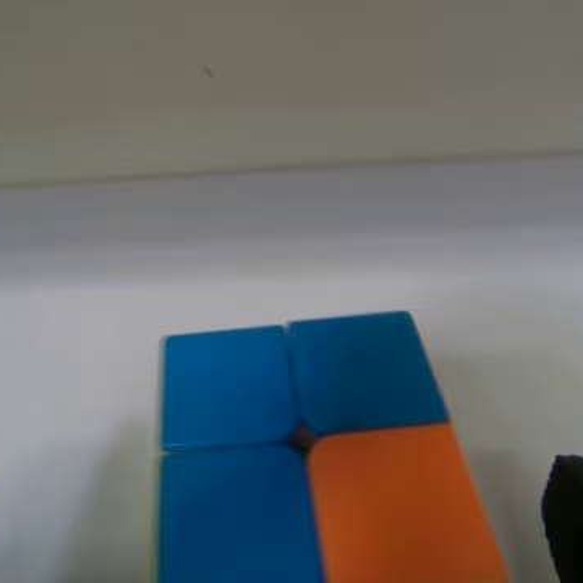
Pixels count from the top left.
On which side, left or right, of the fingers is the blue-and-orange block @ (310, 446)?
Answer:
Right
